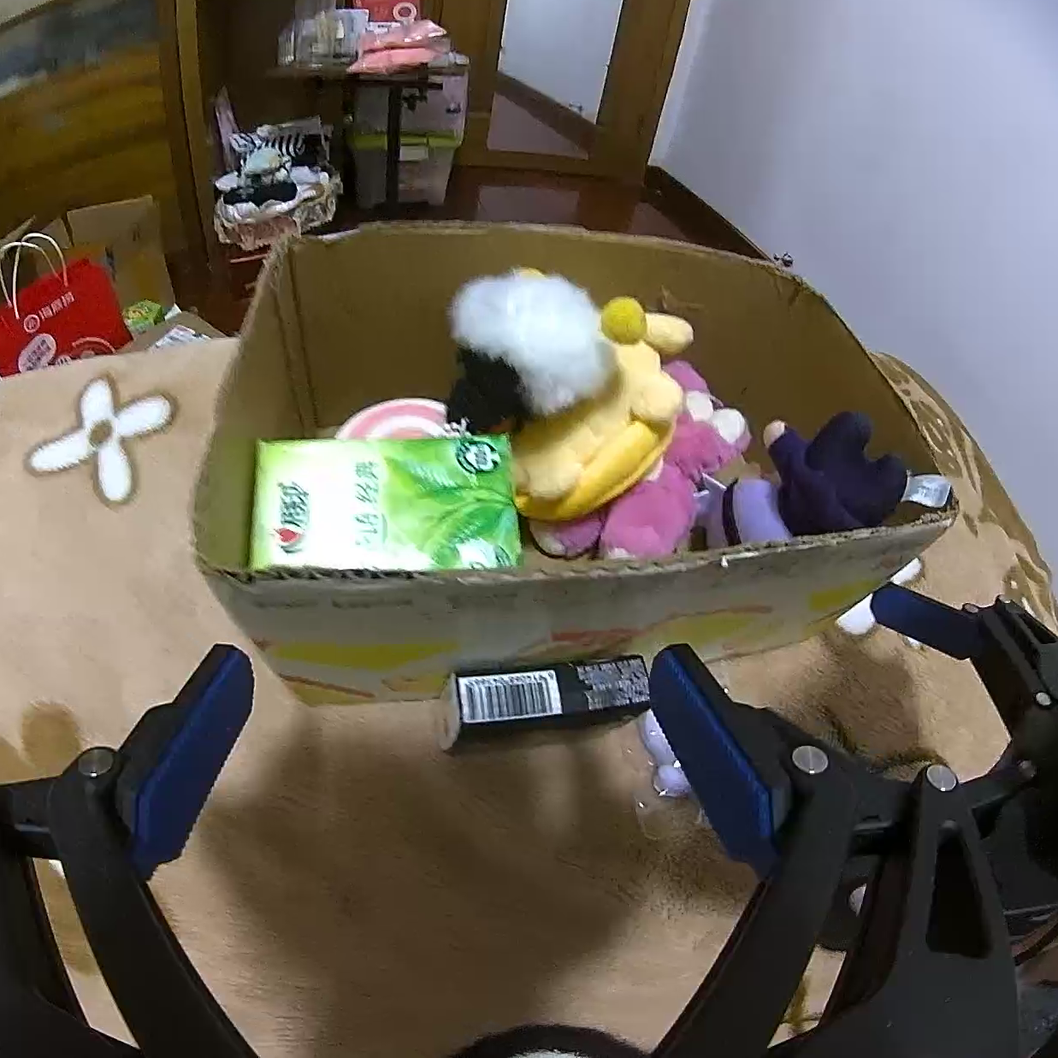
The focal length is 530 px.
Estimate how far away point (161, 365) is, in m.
0.27
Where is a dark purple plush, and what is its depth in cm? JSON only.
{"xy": [836, 478], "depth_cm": 14.1}
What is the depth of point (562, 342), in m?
0.16
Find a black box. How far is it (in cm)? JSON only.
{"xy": [545, 699], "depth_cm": 15.0}
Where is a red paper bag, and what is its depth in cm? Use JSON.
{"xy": [49, 323], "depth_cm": 59.2}
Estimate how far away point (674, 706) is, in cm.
9.4
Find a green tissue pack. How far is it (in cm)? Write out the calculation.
Position in the image: (381, 502)
Edges: (253, 506), (513, 500)
Span in the image = √((513 − 253)² + (506 − 500)²) = 260 px
True span ≈ 7.0 cm
Depth = focal length × true span ÷ span in the image = 530 × 7.0 ÷ 260 = 14.3 cm
